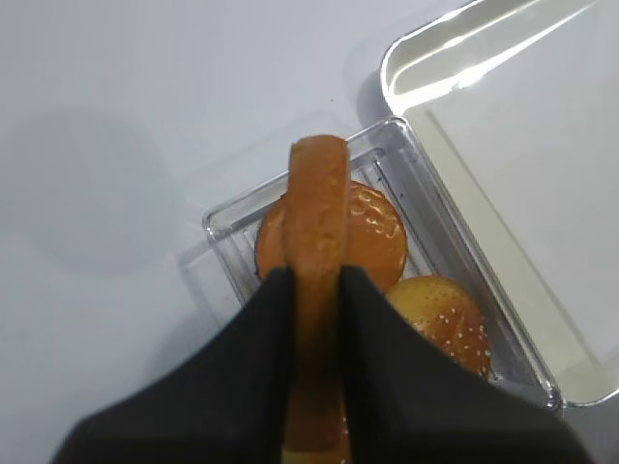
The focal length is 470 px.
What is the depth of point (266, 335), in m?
0.08
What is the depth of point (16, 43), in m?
0.33
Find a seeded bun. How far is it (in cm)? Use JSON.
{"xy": [435, 304], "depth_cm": 26.0}
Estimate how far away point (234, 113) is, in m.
0.33
